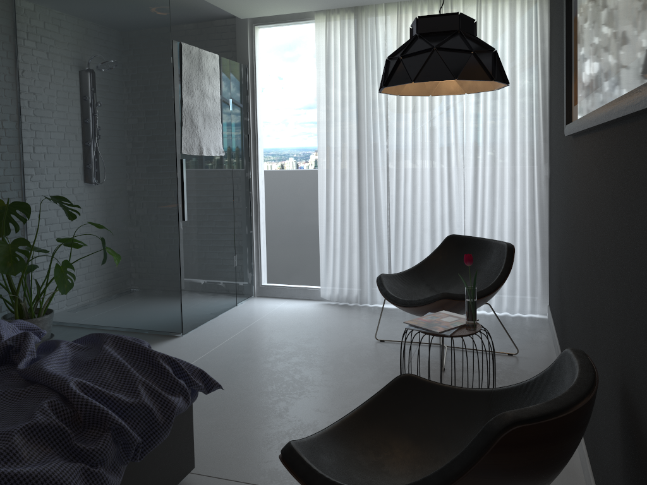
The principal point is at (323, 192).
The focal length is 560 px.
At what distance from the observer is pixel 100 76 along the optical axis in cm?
408

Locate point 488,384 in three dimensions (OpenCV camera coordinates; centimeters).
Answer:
(82, 95, 276)

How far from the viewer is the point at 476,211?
14.3ft

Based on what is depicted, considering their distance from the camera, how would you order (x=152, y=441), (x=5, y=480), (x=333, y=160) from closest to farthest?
(x=5, y=480) < (x=152, y=441) < (x=333, y=160)

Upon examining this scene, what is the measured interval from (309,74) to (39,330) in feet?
10.6

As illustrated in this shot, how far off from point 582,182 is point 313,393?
5.67 ft

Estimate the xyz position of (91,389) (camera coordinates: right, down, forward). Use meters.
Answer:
(-0.69, 0.58, 1.65)

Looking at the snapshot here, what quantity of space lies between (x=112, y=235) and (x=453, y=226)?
263cm

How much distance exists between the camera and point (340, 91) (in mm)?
4645

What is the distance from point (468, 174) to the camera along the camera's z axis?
4413mm

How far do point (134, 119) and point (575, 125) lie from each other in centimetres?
299

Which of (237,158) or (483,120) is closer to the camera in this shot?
(483,120)

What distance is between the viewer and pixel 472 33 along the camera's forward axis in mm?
2594

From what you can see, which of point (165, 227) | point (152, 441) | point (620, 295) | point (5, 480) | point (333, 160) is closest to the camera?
point (5, 480)

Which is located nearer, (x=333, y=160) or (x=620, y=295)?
(x=620, y=295)

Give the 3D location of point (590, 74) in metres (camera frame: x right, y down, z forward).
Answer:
(0.96, -0.43, 2.01)

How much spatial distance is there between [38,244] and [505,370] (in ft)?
11.6

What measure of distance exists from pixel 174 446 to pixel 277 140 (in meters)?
3.28

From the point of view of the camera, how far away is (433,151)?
4.44 m

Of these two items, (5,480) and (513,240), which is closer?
(5,480)

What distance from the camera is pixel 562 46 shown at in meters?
3.19

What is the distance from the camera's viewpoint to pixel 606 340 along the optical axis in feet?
5.62

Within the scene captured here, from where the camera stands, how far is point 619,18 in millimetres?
1473
